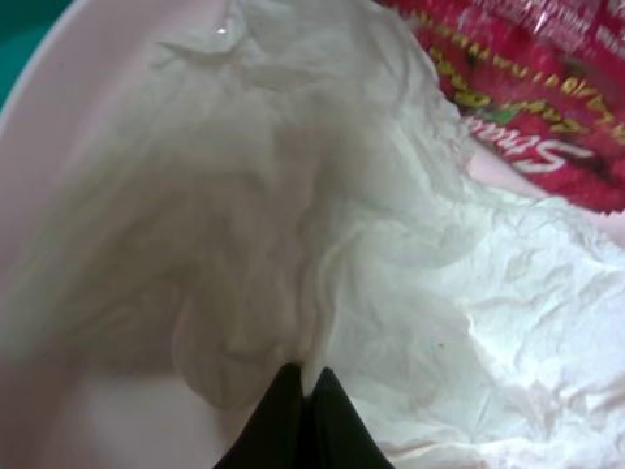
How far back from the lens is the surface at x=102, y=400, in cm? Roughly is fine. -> 11 centimeters.
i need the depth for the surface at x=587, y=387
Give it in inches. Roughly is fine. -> 5 inches.
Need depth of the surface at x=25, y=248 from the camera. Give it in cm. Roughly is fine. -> 10 centimeters.
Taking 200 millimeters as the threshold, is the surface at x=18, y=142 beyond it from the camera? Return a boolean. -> False
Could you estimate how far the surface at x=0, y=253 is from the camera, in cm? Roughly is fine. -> 10 centimeters.
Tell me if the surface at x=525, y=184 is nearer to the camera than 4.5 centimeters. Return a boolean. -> False
